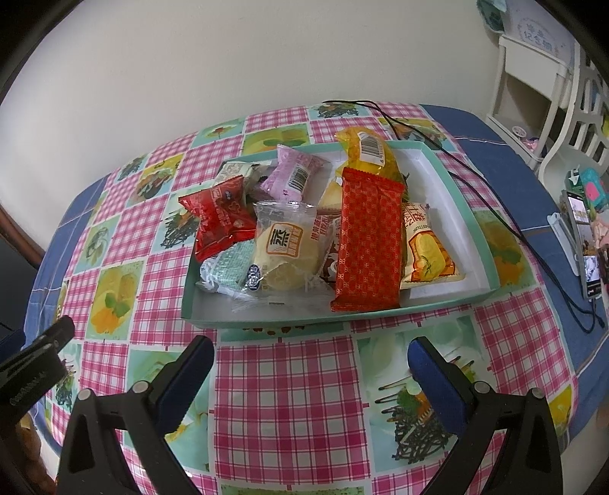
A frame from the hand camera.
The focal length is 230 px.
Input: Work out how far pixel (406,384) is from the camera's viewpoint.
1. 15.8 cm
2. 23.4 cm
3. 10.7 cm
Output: 1.
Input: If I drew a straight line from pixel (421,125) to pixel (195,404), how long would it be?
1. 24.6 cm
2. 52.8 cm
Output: 2.
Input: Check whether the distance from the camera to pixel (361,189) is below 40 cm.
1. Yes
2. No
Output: 1.
